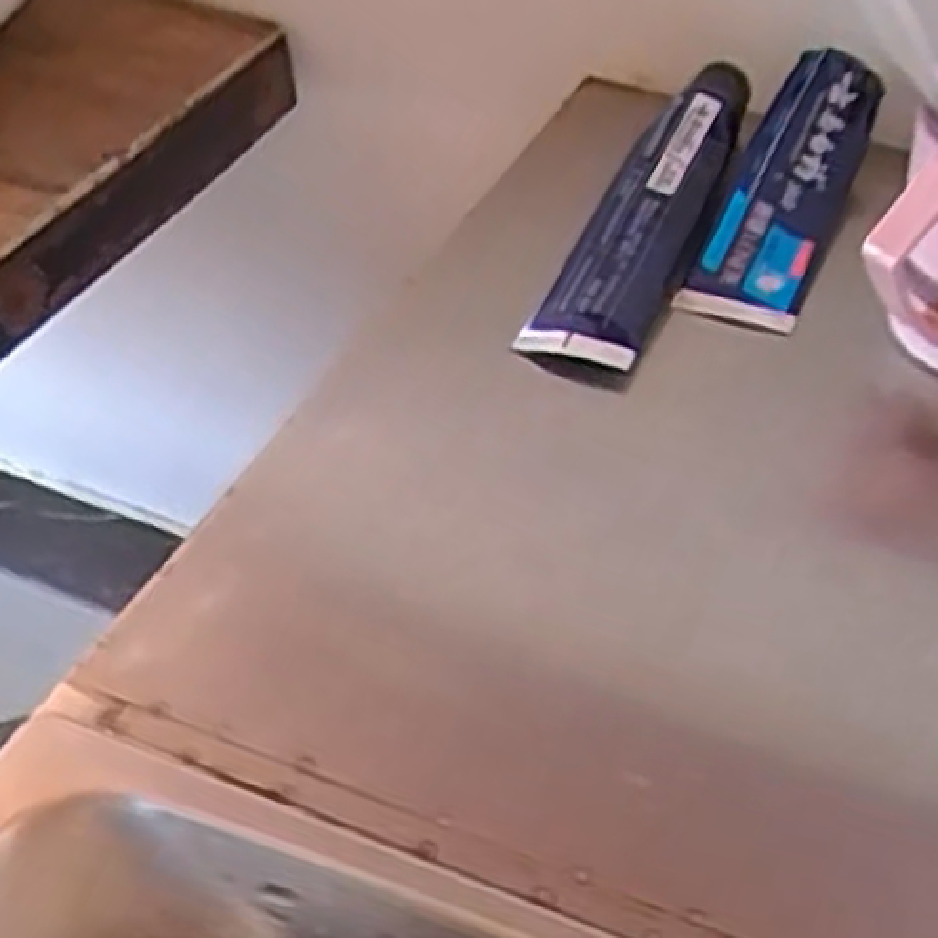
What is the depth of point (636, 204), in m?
0.551
